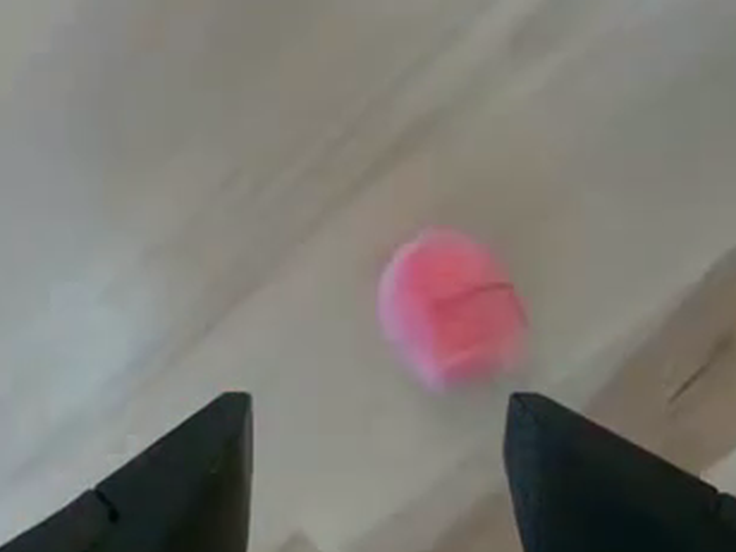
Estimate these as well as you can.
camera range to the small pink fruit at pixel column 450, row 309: 18 centimeters
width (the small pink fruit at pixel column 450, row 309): 3 centimeters
